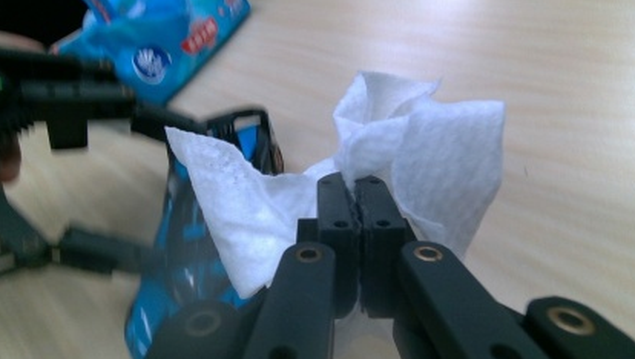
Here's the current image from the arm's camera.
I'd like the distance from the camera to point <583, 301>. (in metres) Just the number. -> 0.127
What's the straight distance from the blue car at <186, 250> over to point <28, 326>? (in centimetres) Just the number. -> 11.5
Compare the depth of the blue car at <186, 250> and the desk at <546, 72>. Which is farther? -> desk
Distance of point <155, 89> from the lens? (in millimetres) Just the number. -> 285
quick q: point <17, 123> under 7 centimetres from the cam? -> no
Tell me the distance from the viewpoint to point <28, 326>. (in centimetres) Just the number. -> 18.3
